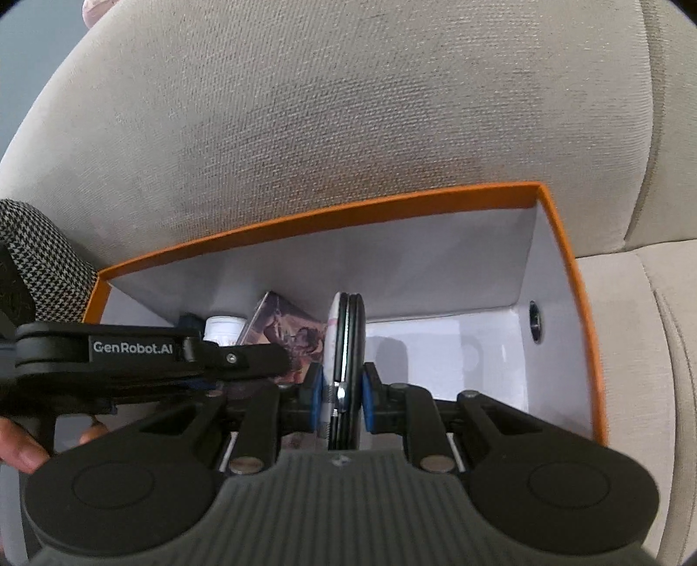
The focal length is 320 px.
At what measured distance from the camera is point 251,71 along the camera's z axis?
0.548 ft

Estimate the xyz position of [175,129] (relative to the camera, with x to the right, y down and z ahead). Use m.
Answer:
(-0.134, -0.129, 0.196)

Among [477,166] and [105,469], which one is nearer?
[105,469]

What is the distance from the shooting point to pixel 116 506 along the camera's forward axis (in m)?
0.037

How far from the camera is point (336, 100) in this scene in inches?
7.07

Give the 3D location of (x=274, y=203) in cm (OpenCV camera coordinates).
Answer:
(-6.0, -7.4, 24.0)

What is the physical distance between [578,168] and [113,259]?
0.464 meters

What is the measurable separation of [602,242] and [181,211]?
0.388 meters

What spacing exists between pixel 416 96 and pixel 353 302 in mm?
137

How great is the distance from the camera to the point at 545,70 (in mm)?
141

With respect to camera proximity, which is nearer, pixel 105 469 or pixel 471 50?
pixel 105 469

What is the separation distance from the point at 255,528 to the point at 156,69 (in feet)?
0.877

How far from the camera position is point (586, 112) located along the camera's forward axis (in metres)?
0.153

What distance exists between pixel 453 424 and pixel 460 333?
174 mm

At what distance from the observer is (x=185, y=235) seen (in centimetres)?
27.1

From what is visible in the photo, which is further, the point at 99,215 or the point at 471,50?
the point at 99,215

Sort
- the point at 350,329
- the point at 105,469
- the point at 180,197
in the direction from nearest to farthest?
the point at 105,469
the point at 350,329
the point at 180,197

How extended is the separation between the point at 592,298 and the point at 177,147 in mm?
370

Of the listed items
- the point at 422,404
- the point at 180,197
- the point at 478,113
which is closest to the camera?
the point at 422,404

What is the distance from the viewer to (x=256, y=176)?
224 mm

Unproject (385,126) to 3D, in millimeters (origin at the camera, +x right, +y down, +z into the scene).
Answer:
(22, -112, 189)

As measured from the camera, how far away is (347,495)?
0.049 m

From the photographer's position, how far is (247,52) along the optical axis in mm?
157
